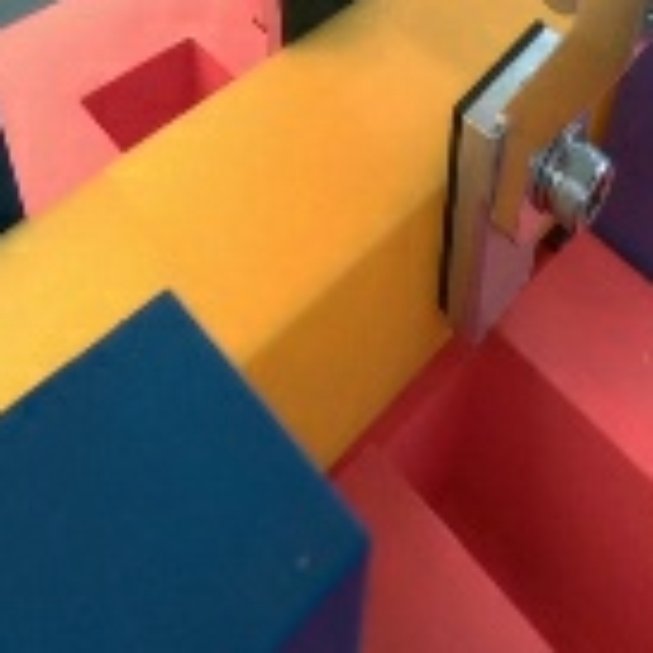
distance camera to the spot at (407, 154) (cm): 11.8
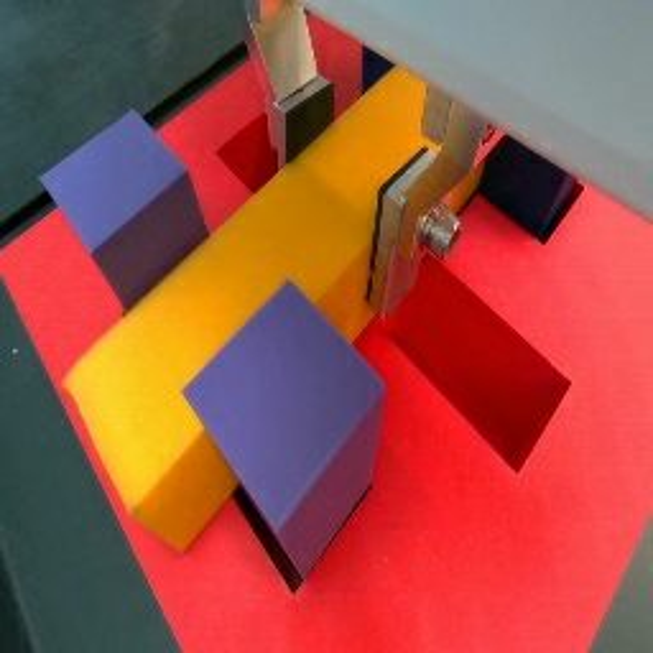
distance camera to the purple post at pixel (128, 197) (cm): 10.6
